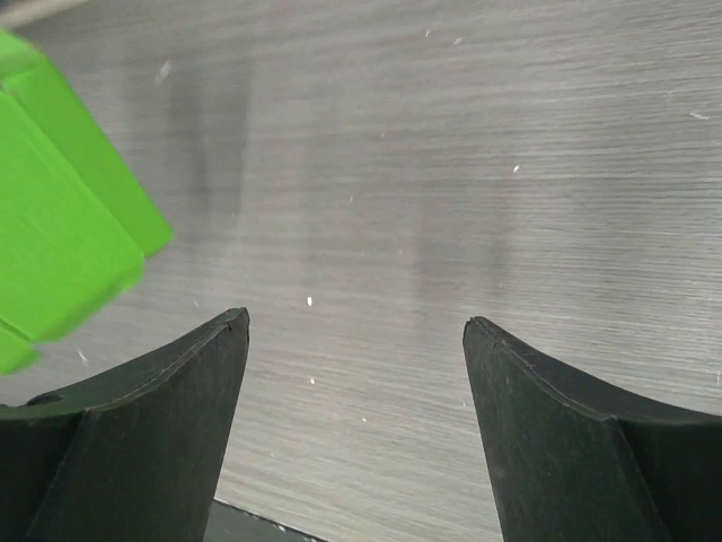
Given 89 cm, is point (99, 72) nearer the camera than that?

yep

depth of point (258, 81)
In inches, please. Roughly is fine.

14 in

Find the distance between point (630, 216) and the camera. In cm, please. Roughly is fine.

25 cm

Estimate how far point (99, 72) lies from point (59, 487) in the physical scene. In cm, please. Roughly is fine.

46 cm

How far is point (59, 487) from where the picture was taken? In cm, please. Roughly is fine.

6 cm

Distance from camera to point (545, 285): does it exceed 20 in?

nope

